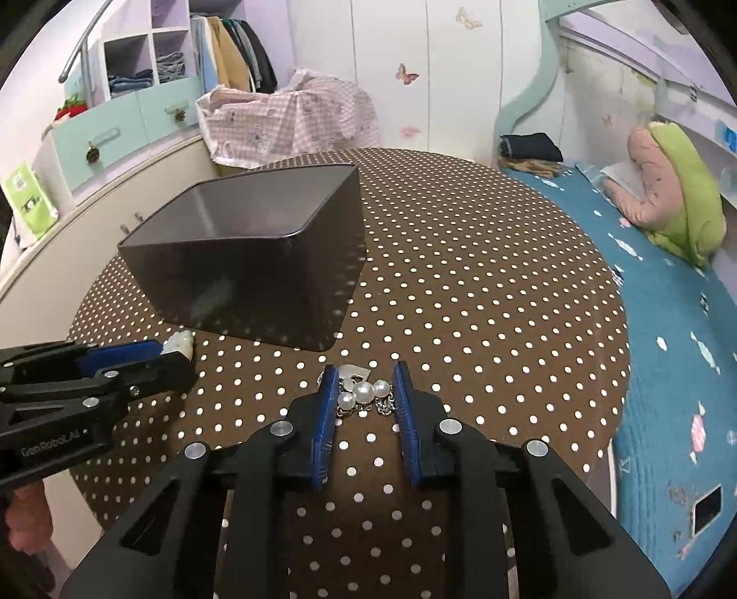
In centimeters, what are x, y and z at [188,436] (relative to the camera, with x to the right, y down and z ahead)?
(-8.9, 6.6, 11.4)

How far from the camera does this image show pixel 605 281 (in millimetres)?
163

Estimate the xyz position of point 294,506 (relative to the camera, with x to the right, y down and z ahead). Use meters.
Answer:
(-0.028, 0.080, 0.092)

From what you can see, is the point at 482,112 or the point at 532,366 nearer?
the point at 532,366

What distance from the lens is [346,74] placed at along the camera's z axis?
1214 mm

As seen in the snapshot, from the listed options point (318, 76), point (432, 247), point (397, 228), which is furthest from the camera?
point (318, 76)

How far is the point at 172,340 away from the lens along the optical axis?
0.147 metres

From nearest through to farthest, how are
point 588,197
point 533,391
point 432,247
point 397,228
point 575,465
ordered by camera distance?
point 575,465, point 533,391, point 432,247, point 397,228, point 588,197

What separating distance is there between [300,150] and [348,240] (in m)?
0.879

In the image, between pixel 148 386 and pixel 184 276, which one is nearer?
pixel 148 386

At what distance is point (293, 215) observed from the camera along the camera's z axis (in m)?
0.114

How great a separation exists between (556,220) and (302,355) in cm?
27.1

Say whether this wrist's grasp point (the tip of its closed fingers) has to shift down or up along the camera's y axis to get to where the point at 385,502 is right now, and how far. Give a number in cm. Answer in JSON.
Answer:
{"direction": "down", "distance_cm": 3.9}

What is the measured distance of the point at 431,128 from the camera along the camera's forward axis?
137.6 cm

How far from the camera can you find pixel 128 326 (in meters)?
0.178

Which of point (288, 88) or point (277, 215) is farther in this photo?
point (288, 88)

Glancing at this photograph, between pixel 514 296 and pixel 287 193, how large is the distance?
148mm

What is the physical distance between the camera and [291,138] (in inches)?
32.93

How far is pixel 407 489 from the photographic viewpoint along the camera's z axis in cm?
9.5

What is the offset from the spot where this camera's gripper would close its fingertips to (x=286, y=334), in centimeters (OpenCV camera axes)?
(-4.1, -2.2, 1.5)

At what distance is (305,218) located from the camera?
0.364ft

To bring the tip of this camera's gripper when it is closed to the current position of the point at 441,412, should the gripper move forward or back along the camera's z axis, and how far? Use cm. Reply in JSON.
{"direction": "back", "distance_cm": 4.0}

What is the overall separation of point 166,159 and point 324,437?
3.657 ft

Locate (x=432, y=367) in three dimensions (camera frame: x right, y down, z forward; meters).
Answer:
(0.034, 0.030, 0.135)

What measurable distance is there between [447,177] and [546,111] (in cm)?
152.9

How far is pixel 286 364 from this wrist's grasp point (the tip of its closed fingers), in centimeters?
4.5

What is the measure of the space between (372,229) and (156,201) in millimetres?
934
